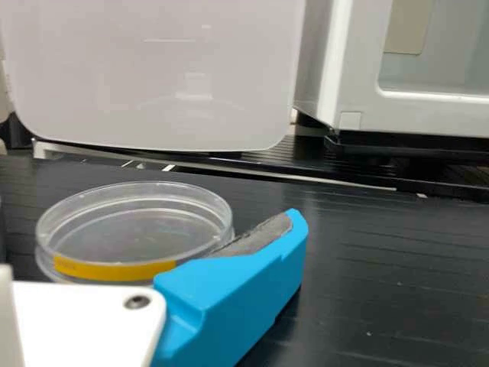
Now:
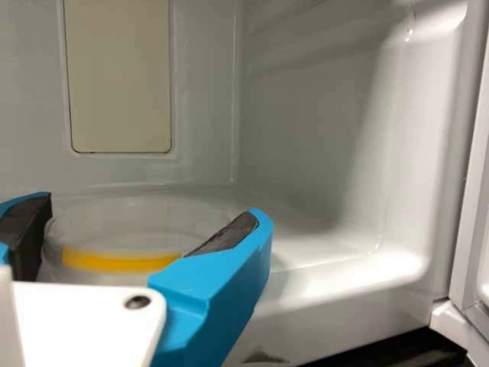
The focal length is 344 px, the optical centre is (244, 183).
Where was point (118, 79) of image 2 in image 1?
out of view
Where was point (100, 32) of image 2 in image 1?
out of view
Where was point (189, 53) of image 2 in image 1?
out of view
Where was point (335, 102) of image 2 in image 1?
out of view
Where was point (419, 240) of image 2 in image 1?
out of view
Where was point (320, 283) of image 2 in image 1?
out of view
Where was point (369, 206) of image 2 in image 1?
out of view
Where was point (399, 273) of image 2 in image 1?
out of view
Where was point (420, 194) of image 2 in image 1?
out of view
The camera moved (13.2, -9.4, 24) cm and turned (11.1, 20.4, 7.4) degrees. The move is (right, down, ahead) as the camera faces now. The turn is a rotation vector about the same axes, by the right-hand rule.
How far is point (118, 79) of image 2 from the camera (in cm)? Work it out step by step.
Same point in image 1: out of view, so can't triangulate
Depth by eye ≈ 35.2 cm
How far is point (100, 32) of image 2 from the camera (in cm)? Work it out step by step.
Same point in image 1: out of view, so can't triangulate
Depth by eye ≈ 33.7 cm
